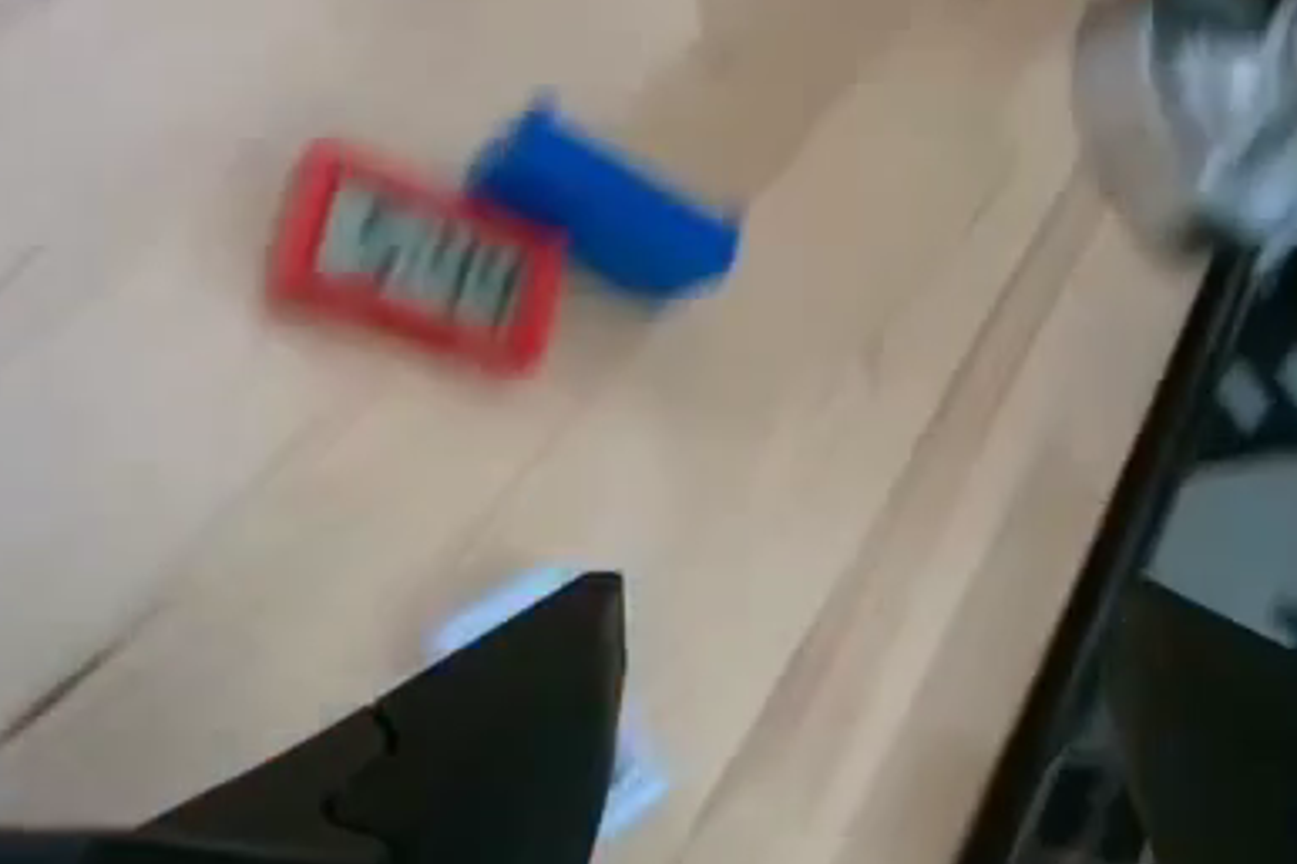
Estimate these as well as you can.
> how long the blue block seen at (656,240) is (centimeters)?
6.5
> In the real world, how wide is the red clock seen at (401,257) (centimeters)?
3.4
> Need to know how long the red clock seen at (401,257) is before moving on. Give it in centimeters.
6.4
